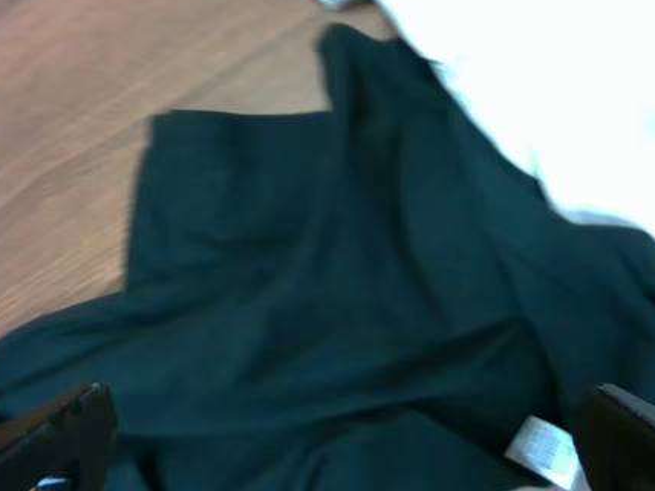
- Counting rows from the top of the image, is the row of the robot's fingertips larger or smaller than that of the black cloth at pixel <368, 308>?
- Larger.
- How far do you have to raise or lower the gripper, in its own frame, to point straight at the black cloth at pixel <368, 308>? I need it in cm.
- Down by 9 centimetres.
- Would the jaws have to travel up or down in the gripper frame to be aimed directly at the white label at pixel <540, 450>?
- Down.
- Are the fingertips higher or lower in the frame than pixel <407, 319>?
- Lower.
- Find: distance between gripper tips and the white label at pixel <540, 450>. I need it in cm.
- 21 centimetres.
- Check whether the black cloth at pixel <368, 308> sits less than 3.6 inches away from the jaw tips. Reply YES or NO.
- NO.
